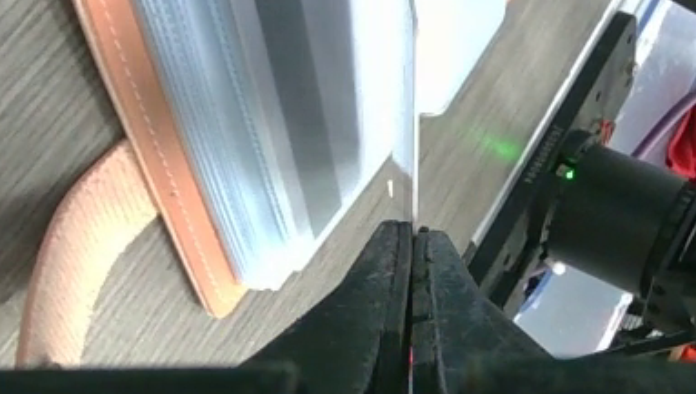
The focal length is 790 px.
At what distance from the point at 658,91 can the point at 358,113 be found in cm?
41.2

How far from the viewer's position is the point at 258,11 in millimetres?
147

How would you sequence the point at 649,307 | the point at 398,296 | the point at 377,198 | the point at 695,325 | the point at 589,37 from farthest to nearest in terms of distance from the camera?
the point at 589,37
the point at 649,307
the point at 695,325
the point at 377,198
the point at 398,296

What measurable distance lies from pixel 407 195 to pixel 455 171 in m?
0.035

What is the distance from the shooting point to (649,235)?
1.134 feet

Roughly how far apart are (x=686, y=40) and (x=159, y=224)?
1.640 ft

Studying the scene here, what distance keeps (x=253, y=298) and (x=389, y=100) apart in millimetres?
64

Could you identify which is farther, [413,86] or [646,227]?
[646,227]

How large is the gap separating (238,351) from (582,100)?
0.230 m

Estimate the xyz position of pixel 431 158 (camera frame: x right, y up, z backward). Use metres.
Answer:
(0.030, 0.014, -0.275)

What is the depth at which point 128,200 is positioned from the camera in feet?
0.515

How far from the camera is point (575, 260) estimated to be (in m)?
0.371

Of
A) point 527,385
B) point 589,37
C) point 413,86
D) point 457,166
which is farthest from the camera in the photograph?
point 589,37

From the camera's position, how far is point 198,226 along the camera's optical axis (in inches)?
6.74

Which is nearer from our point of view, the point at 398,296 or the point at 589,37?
the point at 398,296

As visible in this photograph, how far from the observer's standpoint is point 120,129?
0.494 ft

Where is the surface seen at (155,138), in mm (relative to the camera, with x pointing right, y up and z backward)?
(-36, 11, -150)

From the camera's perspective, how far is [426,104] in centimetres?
23.1

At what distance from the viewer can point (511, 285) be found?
0.376 meters

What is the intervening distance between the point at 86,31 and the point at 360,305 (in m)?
0.071

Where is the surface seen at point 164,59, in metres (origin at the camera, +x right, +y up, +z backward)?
(-0.032, 0.024, -0.138)

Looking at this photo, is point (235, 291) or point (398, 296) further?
point (235, 291)

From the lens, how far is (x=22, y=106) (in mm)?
131
